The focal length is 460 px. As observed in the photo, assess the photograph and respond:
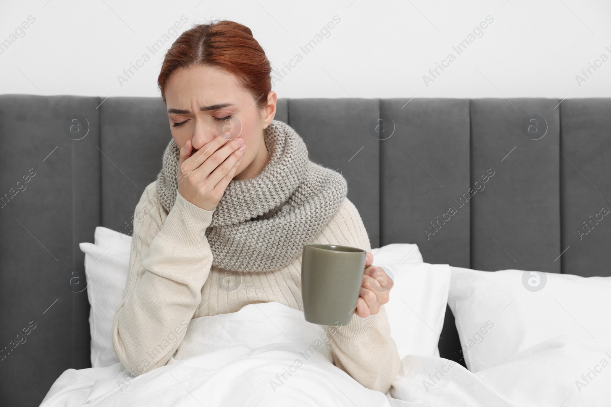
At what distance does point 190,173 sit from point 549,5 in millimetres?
1315

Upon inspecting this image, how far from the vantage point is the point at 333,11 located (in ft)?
4.80

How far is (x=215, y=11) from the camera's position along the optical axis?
56.4 inches

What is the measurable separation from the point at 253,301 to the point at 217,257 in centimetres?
13

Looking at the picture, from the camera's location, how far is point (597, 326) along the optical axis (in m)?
1.14

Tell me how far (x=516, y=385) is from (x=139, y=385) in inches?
27.3

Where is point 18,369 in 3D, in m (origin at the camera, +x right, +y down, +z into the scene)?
(-0.84, 0.48, 1.33)

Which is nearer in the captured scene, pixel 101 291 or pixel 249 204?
pixel 249 204

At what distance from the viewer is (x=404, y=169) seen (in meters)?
1.41

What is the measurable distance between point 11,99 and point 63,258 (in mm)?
482

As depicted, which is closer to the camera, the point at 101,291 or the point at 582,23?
the point at 101,291

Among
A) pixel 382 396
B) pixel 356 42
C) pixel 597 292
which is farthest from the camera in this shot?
pixel 356 42

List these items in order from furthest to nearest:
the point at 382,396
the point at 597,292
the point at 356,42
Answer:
the point at 356,42 > the point at 597,292 > the point at 382,396

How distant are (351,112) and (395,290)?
21.7 inches

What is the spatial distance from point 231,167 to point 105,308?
0.61m

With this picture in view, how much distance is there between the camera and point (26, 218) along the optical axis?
1.33m

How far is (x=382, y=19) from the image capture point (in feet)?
4.84

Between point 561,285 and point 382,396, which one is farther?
point 561,285

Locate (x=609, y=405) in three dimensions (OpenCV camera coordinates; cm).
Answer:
(59, 39, 89)

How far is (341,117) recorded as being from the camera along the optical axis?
1391 mm

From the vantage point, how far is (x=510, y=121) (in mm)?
1398

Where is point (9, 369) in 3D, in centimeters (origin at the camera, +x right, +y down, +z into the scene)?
(-86, 48, 133)

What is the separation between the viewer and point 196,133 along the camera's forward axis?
913 mm
